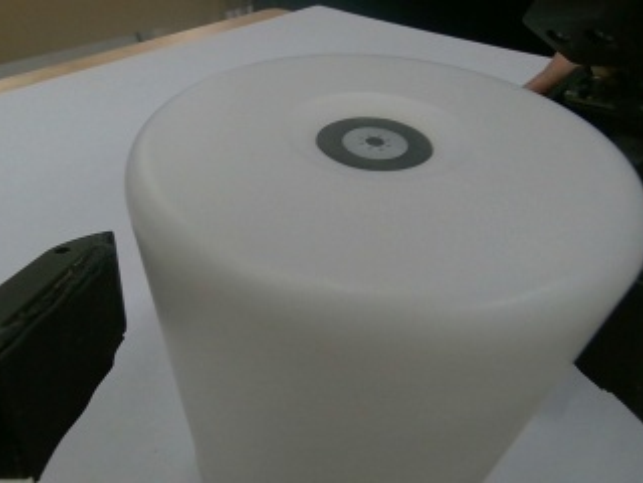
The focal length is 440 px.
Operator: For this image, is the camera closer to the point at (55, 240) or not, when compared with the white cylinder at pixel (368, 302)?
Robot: no
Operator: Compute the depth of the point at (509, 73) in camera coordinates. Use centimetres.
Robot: 42.6 cm
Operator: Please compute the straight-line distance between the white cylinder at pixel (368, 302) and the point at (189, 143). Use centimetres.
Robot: 3.7 cm
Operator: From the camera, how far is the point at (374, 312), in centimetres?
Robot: 4.5 cm
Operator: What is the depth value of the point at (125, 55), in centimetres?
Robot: 47.5 cm
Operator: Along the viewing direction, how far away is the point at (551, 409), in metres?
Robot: 0.172 m
